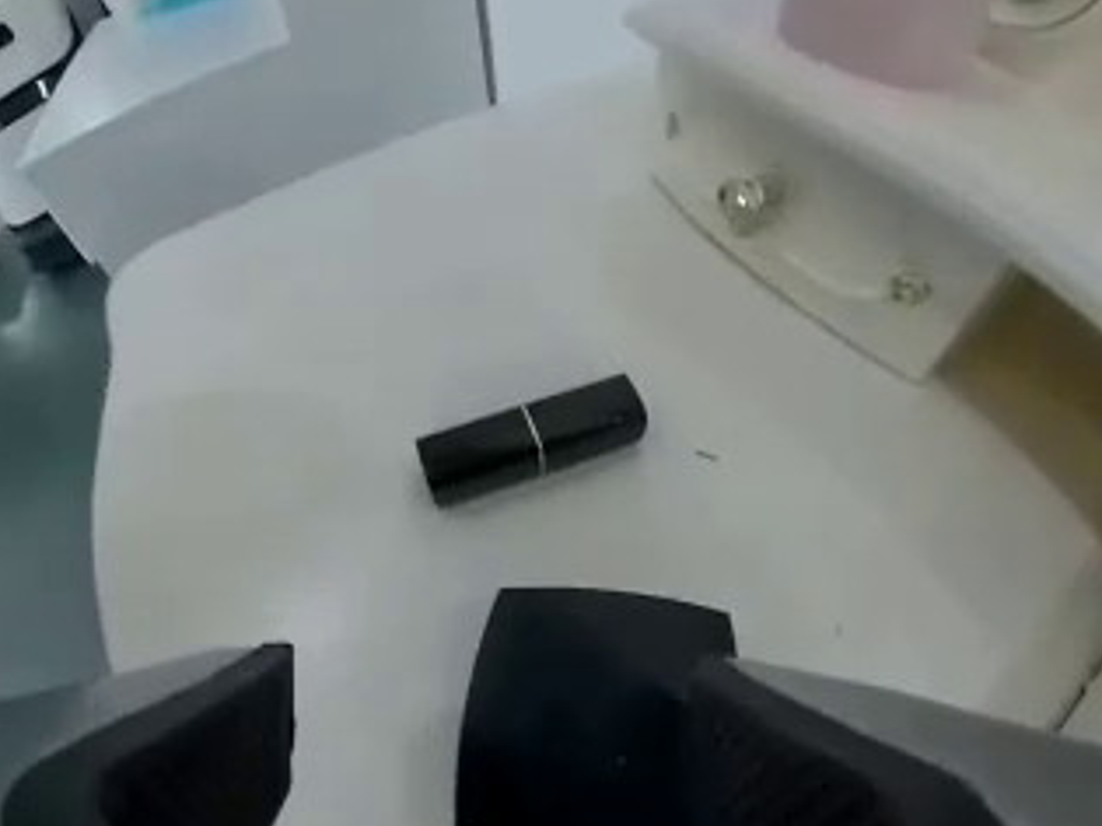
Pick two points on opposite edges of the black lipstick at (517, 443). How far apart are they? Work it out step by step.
Physical size ≈ 7.3 cm
Edge pixels: (426, 474), (642, 402)
Size in pixels = √((642 - 426)² + (474 - 402)²) = 228 px
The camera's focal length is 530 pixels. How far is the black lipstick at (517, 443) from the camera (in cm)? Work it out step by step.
Distance = focal length · physical size / size in pixels = 530 · 7.3 / 228 = 17.0 cm
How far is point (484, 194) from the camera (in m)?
0.277
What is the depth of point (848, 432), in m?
0.171
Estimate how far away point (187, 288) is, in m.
0.268
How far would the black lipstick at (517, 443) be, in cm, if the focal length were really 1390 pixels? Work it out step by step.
Distance = focal length · physical size / size in pixels = 1390 · 7.3 / 228 = 44.5 cm
